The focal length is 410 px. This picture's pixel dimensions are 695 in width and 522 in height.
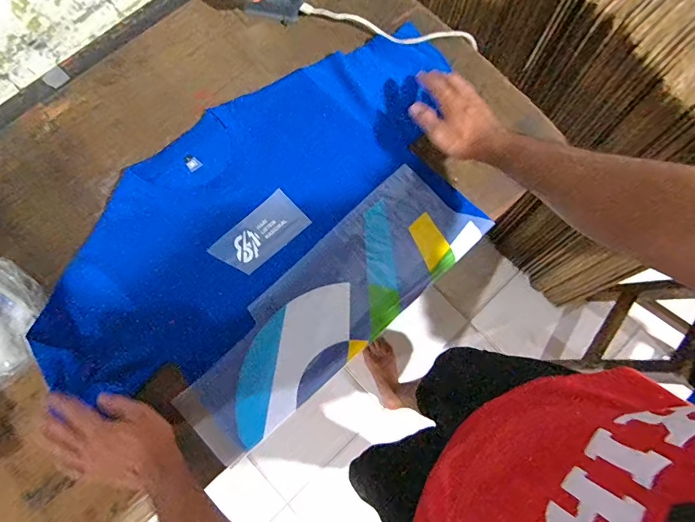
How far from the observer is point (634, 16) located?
0.700 m

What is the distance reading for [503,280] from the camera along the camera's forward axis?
1.405 meters

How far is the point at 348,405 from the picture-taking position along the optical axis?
1.311 m

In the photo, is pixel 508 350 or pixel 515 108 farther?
pixel 508 350

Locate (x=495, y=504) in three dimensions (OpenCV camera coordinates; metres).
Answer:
(0.133, 0.221, 0.379)

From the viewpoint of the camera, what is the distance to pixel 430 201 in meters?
0.621

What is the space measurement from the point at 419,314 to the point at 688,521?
1.129 meters

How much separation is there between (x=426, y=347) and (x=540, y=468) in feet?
3.185

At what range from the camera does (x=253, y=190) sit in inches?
24.07

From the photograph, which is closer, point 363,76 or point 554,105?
point 363,76

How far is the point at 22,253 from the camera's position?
1.800 feet

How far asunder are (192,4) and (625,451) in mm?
822

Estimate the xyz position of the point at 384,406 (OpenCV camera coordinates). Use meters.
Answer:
(0.115, 0.462, 1.302)

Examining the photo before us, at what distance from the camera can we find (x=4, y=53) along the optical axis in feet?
1.899

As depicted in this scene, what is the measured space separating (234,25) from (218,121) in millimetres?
187

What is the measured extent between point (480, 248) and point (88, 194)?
3.864ft

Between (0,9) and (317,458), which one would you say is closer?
(0,9)

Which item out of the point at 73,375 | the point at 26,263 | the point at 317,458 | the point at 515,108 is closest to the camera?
the point at 73,375

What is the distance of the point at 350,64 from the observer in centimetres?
66.1

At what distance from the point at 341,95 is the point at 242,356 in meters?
0.425

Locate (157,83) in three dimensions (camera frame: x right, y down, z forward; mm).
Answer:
(-305, -282, 639)

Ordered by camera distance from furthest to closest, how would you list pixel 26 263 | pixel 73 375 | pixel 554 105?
pixel 554 105, pixel 26 263, pixel 73 375

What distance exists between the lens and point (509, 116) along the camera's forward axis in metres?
0.671
